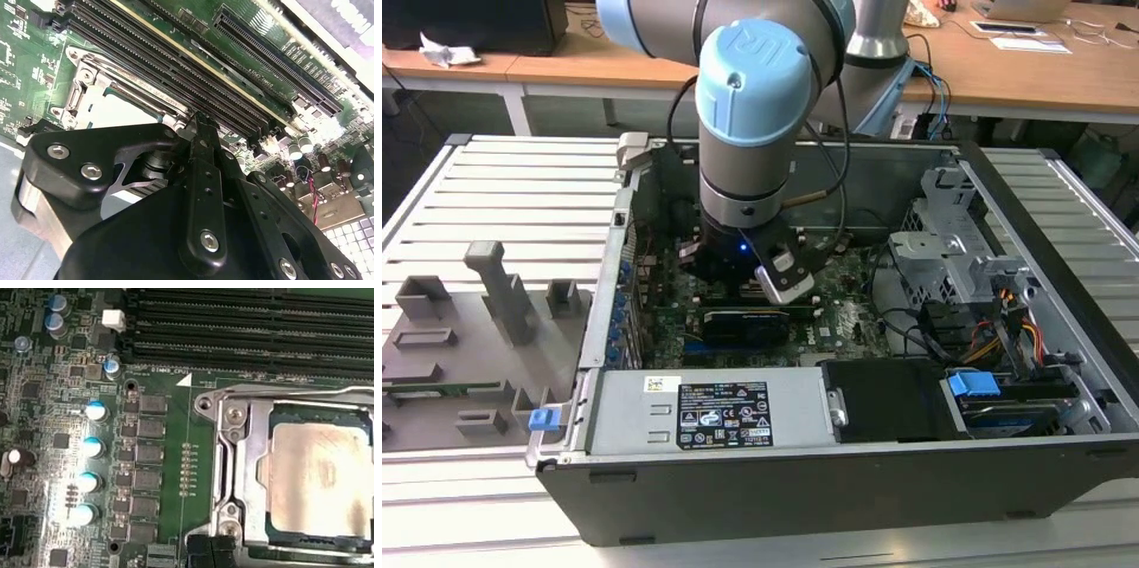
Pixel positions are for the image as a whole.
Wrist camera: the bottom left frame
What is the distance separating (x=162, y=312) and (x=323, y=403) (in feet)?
0.260

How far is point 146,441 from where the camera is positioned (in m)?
0.179

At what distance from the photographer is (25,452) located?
0.567 ft

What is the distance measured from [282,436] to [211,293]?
0.231 ft

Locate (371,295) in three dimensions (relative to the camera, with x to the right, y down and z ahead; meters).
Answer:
(0.084, -0.060, 0.191)

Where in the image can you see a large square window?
(315, 398)

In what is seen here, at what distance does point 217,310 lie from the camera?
7.41 inches

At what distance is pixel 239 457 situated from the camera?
17.5cm

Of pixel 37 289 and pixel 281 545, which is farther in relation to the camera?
pixel 37 289

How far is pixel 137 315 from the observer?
0.182m

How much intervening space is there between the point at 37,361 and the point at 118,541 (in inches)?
3.30

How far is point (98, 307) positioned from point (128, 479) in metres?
0.078

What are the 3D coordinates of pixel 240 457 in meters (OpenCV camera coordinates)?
(0.021, 0.012, 0.175)

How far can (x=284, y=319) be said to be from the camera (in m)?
0.188

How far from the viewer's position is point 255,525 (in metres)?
0.169

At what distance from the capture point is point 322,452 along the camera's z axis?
0.569ft
